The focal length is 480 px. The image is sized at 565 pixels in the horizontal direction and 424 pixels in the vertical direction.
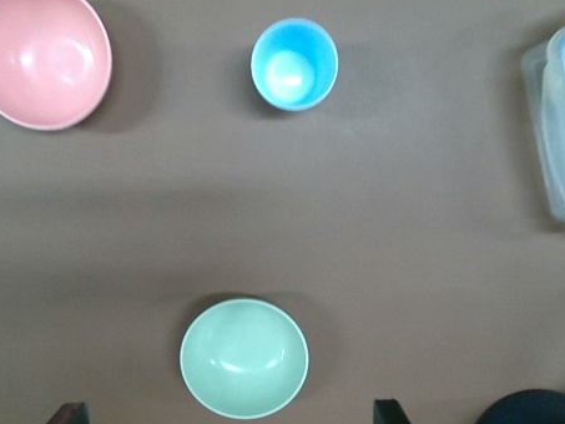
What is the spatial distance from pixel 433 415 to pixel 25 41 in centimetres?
61.5

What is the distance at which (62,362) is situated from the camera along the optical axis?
0.55 m

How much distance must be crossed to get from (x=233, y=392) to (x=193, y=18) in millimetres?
407

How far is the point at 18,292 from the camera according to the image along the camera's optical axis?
0.54 meters

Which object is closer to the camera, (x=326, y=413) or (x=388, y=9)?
(x=388, y=9)

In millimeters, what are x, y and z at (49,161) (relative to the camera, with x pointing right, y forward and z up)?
(-253, 515, 55)

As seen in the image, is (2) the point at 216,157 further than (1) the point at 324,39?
Yes

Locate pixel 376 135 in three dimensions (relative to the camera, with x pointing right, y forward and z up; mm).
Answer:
(100, 524, 82)

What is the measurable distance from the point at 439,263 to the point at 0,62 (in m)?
0.51

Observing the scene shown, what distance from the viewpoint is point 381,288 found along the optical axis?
55.0 cm

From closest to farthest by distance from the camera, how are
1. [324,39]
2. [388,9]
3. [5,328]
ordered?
[324,39]
[388,9]
[5,328]

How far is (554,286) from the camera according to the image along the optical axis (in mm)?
557

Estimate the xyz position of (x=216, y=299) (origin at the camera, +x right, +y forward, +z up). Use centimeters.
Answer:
(-7.6, 54.7, -10.1)

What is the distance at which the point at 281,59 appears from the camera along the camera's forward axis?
1.636 feet

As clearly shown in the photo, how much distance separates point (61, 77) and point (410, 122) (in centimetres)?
37.0

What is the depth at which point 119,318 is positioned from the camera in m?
0.55

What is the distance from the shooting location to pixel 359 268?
0.55 meters

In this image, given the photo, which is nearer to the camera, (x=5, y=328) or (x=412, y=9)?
(x=412, y=9)

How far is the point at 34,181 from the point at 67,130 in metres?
0.07

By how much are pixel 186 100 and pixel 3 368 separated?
1.252ft

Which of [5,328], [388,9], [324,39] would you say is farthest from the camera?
[5,328]

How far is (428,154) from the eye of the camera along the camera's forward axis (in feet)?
1.74

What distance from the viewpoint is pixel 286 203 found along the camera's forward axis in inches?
20.96
